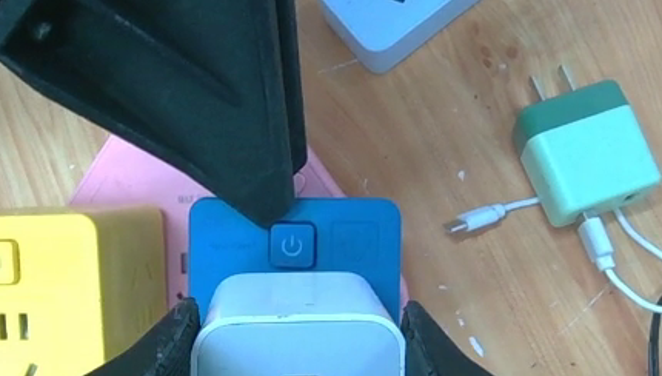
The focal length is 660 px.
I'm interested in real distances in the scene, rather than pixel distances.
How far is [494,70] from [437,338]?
7.69 inches

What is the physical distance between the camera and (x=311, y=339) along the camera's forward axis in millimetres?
126

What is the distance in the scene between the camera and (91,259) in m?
0.184

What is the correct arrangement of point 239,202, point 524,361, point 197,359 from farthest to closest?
point 524,361 > point 239,202 > point 197,359

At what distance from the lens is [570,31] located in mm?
287

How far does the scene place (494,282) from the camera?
0.870ft

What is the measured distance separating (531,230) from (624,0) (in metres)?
0.109

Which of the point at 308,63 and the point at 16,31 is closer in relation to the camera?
the point at 16,31

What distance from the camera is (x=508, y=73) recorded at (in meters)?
0.285

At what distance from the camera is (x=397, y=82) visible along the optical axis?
28.9cm

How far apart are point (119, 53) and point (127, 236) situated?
0.074 m

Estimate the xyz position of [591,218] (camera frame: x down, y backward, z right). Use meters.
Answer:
(0.011, -0.245, 0.097)

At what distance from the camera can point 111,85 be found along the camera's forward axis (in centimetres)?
15.6

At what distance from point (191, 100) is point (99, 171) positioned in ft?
0.352

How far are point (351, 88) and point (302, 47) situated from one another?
30 mm

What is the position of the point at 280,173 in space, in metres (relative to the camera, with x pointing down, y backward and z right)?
(-0.004, -0.168, -0.013)

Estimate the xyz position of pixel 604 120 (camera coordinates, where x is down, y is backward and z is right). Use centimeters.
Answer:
(-2.5, -24.8, 10.2)

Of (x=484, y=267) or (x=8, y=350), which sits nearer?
(x=8, y=350)

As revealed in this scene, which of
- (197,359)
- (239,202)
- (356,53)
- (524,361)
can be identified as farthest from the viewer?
(356,53)

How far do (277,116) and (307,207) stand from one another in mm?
30

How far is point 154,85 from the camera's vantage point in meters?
0.156

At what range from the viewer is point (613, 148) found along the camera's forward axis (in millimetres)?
245

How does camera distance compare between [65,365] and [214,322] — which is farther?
[65,365]
